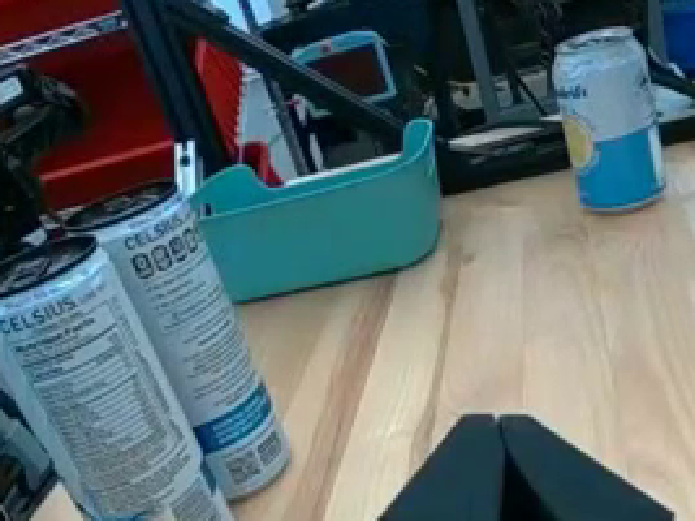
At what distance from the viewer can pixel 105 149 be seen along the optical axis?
79.27 inches

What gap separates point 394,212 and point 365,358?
0.140 metres

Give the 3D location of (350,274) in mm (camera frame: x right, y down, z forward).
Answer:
(3, 11, 650)

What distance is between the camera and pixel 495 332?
0.504 metres

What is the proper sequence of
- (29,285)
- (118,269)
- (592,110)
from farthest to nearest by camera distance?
(592,110) > (118,269) > (29,285)

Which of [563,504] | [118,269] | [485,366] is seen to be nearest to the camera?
[563,504]

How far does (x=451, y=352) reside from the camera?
1.634 feet

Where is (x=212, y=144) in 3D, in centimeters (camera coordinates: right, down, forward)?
(-12.5, -10.8, 80.9)

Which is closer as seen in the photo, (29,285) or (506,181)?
(29,285)

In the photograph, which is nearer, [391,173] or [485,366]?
[485,366]

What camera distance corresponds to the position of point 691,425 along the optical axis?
0.367 m

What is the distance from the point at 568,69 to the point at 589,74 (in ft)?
0.055

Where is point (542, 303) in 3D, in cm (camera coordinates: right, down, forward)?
(12.3, 2.7, 52.0)

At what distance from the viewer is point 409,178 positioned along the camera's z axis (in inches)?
24.33

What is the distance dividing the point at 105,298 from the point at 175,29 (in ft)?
1.611

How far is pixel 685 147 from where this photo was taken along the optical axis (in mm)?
697

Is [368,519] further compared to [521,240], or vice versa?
[521,240]

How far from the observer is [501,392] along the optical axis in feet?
1.449

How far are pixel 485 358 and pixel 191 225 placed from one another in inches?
7.30

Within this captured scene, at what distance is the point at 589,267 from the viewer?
1.793 feet

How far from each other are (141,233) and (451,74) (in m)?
2.954

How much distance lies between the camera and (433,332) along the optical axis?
530mm

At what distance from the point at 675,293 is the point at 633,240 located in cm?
8.6
